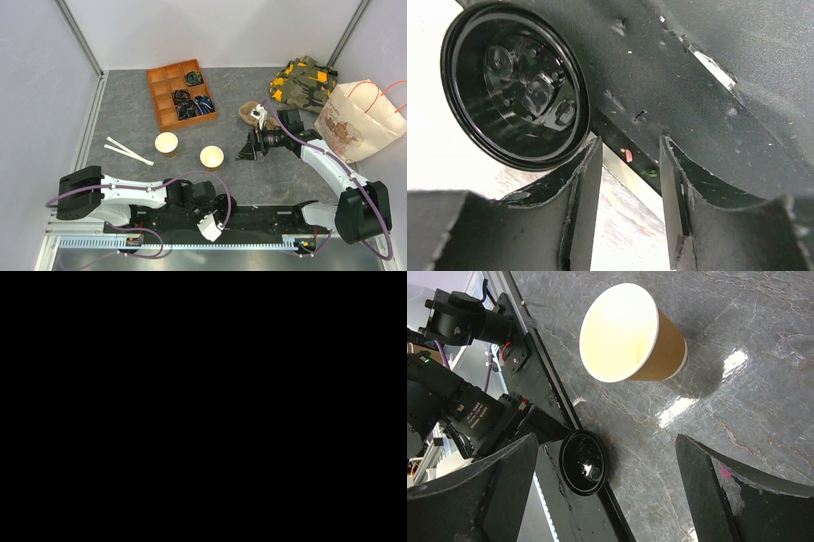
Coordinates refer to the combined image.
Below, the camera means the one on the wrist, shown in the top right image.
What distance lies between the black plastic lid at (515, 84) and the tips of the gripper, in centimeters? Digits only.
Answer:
7.5
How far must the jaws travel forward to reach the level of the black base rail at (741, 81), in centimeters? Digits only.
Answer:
0.9
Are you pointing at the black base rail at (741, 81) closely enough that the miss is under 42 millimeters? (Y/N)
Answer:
N
